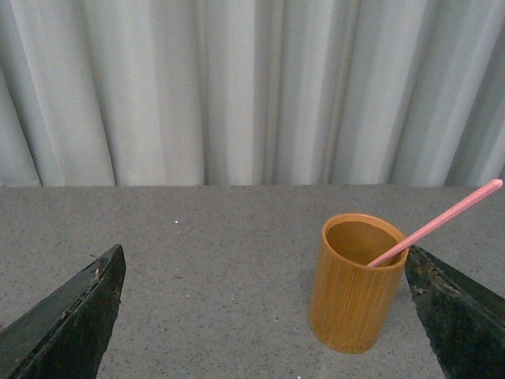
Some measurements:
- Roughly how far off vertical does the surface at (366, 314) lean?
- About 2°.
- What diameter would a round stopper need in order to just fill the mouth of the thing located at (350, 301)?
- About 75 millimetres.
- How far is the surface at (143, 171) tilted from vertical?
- About 1°.
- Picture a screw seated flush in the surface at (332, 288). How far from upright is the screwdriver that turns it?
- About 89°.
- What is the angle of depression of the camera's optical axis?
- About 33°.
